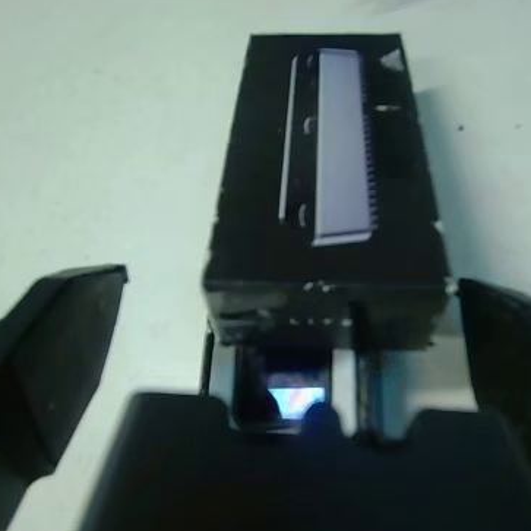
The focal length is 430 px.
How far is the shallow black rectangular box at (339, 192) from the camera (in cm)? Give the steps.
Physical size ~ 5.5 cm
Edge pixels: (220, 192), (432, 192)
Size in pixels = 432 - 220 = 212 px
Depth = focal length * physical size / size in pixels = 430 * 5.5 / 212 = 11.2 cm
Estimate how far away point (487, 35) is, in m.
0.18
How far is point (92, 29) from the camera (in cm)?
30.8
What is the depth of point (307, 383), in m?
0.12
